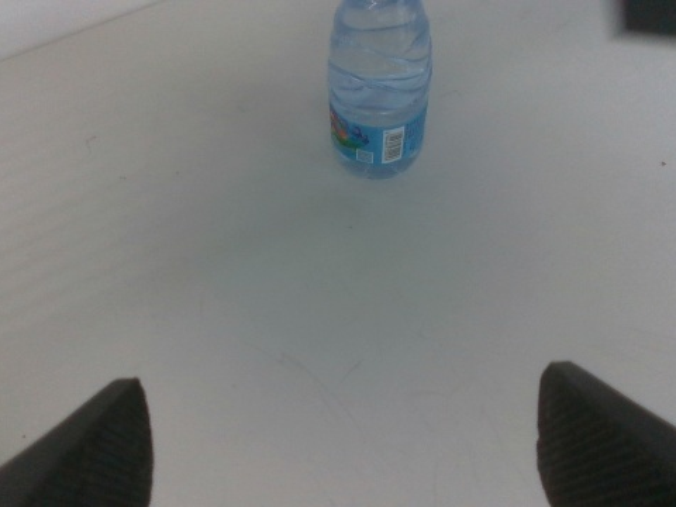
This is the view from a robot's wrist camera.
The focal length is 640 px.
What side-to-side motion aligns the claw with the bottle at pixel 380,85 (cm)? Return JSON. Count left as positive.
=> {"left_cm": -2.6}
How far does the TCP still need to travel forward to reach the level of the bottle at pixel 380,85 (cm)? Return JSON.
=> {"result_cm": 28.4}
